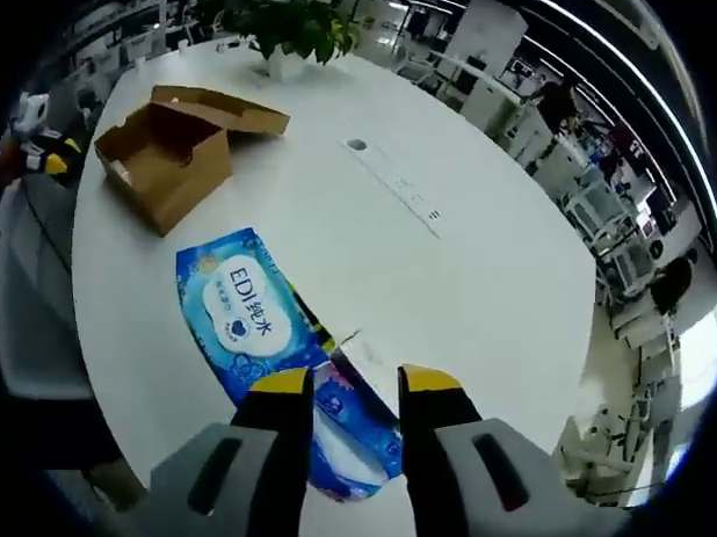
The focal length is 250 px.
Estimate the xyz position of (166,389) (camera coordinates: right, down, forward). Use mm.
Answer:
(-213, 137, 185)

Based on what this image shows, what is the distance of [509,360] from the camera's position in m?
0.306

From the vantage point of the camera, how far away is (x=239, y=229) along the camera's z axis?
301mm

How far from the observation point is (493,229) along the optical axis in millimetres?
437

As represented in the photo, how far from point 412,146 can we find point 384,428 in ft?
1.765

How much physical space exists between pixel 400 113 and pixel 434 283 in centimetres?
52.7

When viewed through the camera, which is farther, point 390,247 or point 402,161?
point 402,161

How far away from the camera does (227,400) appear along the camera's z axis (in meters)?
0.204

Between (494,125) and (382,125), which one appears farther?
(494,125)

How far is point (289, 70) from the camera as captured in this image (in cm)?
54.6

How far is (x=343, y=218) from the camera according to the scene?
0.351 metres

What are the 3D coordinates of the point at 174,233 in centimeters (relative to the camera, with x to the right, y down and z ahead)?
(-25.8, -4.7, 27.1)

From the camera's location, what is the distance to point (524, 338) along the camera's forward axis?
33.2cm

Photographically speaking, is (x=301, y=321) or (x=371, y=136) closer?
(x=301, y=321)

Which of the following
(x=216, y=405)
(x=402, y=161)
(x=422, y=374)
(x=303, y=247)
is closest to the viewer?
(x=422, y=374)

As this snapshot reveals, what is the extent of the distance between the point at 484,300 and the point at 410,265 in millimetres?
136

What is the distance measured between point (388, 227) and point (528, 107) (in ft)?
8.229

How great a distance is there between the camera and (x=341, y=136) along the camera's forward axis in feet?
1.489

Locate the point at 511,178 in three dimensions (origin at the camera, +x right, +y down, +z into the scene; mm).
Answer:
(454, -265, 588)

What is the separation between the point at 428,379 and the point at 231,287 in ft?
0.677

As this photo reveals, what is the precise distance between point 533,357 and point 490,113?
2.857 m

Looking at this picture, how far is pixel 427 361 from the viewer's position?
281 mm

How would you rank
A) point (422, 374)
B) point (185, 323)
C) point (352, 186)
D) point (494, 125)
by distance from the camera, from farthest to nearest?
point (494, 125)
point (352, 186)
point (185, 323)
point (422, 374)
